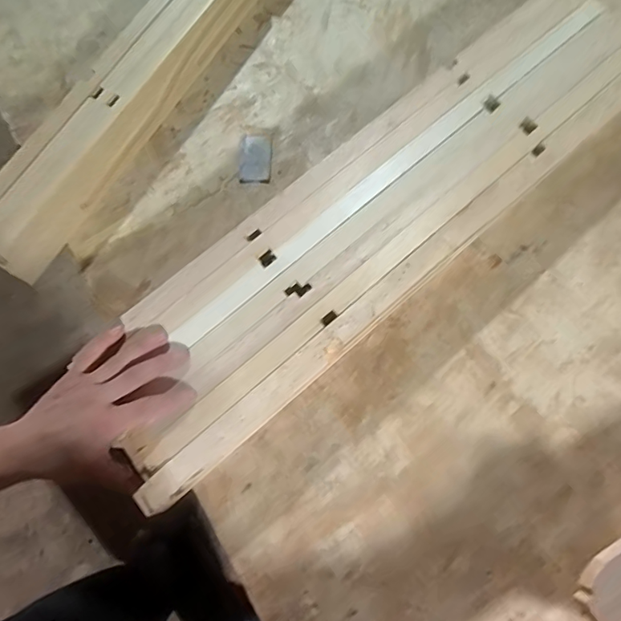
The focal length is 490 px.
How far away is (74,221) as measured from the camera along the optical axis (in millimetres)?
634

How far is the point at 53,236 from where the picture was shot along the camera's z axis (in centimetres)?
61.6

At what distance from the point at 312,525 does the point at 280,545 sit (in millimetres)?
39

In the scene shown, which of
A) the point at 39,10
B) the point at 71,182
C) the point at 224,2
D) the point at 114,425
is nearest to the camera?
the point at 114,425

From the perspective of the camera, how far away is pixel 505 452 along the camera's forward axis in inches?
21.64

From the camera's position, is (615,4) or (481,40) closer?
(481,40)

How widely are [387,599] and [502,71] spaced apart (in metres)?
0.630

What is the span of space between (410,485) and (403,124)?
16.43 inches

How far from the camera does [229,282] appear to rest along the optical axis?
0.541 m

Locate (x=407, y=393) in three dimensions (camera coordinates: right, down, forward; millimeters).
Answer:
(113, 96, 572)

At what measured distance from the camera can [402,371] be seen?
580mm

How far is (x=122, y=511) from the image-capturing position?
54.29 inches

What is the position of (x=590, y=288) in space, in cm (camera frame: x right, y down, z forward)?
(34.5, -2.8, 60.7)

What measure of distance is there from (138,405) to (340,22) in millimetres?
637

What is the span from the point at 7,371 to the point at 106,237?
3.663 ft

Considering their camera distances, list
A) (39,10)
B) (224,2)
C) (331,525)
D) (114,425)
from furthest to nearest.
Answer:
(39,10), (224,2), (331,525), (114,425)

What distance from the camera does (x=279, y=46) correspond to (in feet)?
2.446

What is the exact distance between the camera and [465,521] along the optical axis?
20.87 inches

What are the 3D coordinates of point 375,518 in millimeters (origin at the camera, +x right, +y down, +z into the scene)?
(69, 223, 535)

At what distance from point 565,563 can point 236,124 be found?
26.37 inches

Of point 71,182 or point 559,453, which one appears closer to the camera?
point 559,453

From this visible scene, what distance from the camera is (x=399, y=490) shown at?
0.543m
